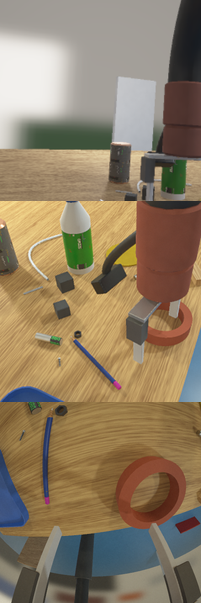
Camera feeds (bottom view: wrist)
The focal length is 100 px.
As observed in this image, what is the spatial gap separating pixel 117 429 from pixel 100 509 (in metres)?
0.11

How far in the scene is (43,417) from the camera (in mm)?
69

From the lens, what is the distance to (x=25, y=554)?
129.2 cm

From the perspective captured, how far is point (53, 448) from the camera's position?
0.09 meters

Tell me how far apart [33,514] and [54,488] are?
85mm

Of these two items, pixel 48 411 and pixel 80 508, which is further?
pixel 80 508

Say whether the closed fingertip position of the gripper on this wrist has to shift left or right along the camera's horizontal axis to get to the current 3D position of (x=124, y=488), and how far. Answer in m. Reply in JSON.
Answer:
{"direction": "right", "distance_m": 0.020}

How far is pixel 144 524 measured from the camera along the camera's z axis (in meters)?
0.13

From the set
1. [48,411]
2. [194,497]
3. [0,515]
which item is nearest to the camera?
[48,411]

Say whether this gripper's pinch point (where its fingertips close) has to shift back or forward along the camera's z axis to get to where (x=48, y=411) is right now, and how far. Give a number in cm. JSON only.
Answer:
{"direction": "back", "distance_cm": 3.7}

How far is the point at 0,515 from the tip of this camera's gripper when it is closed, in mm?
292

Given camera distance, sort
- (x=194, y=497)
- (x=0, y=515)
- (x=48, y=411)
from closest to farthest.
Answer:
(x=48, y=411), (x=194, y=497), (x=0, y=515)

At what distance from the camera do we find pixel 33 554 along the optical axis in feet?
4.27

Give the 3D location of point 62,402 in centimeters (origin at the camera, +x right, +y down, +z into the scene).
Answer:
(-4.4, -11.8, 6.1)

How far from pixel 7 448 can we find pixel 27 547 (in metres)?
2.23

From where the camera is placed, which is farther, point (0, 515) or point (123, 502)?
point (0, 515)

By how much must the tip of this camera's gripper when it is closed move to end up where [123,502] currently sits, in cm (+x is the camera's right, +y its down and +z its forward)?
(2.1, -3.1, 0.7)

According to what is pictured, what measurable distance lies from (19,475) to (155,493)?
21.7 cm

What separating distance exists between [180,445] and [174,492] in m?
0.07

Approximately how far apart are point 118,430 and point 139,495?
0.301ft

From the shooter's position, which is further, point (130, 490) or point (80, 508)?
point (80, 508)

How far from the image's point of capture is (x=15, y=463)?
0.322 ft

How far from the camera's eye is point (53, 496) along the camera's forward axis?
0.434 ft

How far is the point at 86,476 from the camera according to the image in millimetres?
116

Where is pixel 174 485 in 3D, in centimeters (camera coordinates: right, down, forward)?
(10.6, -2.4, 10.6)

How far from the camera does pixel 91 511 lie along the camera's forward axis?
0.15 meters

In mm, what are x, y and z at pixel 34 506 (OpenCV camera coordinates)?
(-120, 8, 143)
